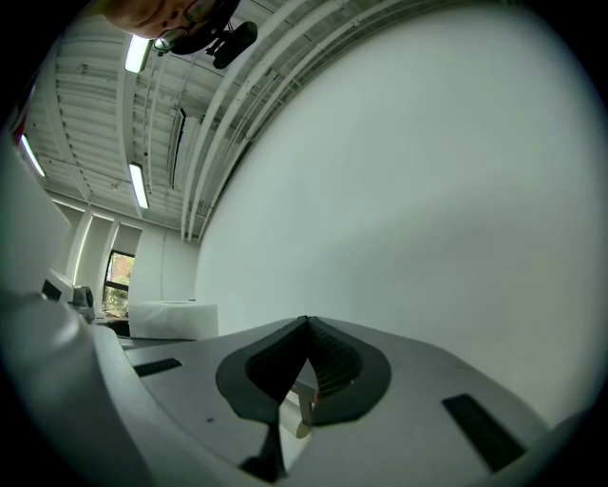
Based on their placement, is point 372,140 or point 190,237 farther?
point 190,237

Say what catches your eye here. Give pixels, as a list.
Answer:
- roll (173, 320)

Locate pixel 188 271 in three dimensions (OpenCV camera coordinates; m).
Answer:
(-3.168, 0.758, 3.215)

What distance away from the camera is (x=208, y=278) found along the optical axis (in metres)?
1.266

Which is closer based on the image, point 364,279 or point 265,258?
point 364,279

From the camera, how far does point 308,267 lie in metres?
0.291

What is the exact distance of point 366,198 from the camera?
0.227 meters

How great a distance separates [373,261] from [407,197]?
0.346 ft

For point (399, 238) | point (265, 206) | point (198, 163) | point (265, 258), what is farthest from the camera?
point (198, 163)

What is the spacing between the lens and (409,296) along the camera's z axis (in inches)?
5.95

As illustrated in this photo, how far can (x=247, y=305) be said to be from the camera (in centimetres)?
46.7

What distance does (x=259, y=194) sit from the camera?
64.0 cm

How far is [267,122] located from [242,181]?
31.50 inches

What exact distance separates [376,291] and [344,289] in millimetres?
53

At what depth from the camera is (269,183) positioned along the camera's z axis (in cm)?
59.0

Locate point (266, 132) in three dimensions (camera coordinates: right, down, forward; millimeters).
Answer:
(-351, -985, 1070)

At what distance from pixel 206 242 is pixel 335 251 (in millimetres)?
2540

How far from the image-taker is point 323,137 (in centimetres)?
38.0
